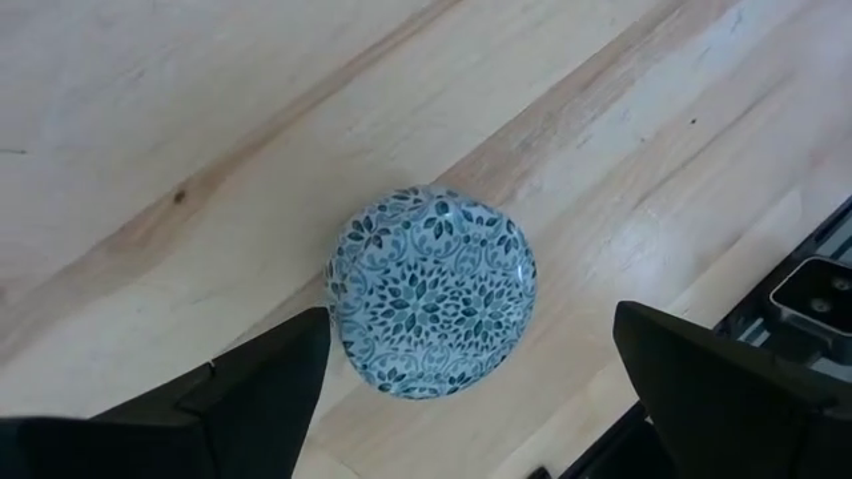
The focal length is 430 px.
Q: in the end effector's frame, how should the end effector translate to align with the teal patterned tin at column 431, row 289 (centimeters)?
left by 0.9 centimeters / up by 0.3 centimeters
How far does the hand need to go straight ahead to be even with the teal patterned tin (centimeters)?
1.1 centimeters
